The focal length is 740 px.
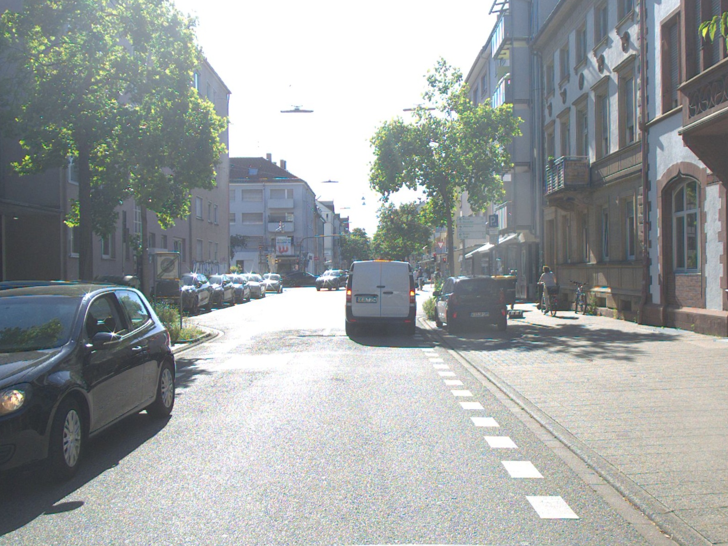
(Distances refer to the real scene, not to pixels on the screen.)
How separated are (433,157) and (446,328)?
20.8 ft

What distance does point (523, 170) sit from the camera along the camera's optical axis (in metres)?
35.6

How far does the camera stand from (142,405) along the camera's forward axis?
7979 millimetres

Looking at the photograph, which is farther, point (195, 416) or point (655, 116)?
point (655, 116)

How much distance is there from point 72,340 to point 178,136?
39.8 feet

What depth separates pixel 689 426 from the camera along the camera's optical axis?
7.30m

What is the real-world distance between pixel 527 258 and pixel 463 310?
1730cm

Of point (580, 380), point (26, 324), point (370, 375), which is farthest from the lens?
point (370, 375)

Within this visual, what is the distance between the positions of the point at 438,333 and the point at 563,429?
13144 millimetres

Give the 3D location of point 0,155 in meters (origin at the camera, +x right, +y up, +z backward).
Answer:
(-13.48, 4.15, -28.04)

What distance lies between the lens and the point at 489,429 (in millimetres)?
7562

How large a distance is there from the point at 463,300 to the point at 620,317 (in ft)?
17.9

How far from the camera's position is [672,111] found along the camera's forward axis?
1842cm

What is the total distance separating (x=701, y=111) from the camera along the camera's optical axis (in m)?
14.9

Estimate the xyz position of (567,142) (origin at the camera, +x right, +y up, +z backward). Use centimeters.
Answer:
(803, 490, -2906)

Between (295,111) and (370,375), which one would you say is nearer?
(370,375)

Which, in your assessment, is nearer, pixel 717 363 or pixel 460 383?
pixel 460 383

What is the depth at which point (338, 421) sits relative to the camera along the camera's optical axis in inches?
315

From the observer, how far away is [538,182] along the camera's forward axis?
110 feet

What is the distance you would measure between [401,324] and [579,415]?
36.7 feet

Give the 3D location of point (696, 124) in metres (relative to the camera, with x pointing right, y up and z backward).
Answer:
(6.83, 2.90, -15.06)

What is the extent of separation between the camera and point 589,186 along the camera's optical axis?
2503 cm

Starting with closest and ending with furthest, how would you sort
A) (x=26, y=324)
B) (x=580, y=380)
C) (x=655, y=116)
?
(x=26, y=324) < (x=580, y=380) < (x=655, y=116)
